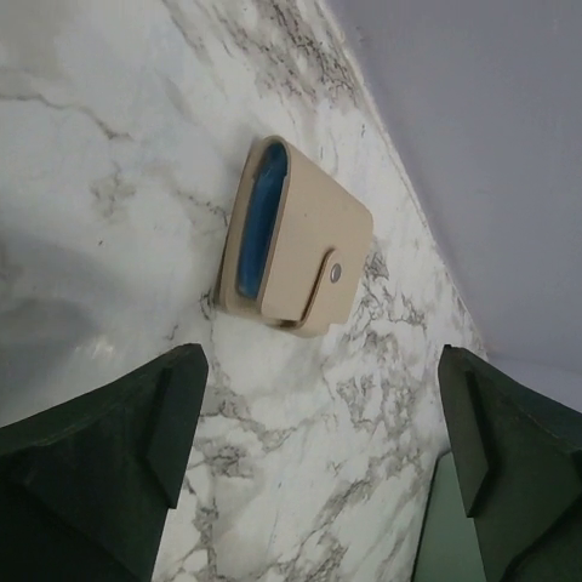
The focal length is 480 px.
[INFO] range to the credit cards at (x=301, y=247) from gripper tips (cm): 7.5
